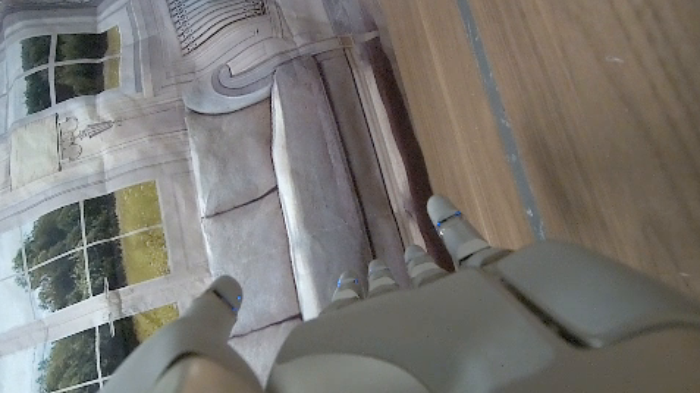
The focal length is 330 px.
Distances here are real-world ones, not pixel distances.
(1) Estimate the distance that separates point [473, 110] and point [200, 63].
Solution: 52.7cm
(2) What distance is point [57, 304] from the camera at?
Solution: 48.6cm
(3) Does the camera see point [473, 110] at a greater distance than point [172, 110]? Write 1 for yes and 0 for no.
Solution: 0
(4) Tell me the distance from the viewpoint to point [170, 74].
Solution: 60.3cm
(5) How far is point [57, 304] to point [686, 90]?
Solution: 71.9cm
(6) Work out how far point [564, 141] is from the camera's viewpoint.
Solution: 19.1cm
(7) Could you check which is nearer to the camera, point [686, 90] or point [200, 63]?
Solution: Point [686, 90]
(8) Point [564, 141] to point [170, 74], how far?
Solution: 64.4cm
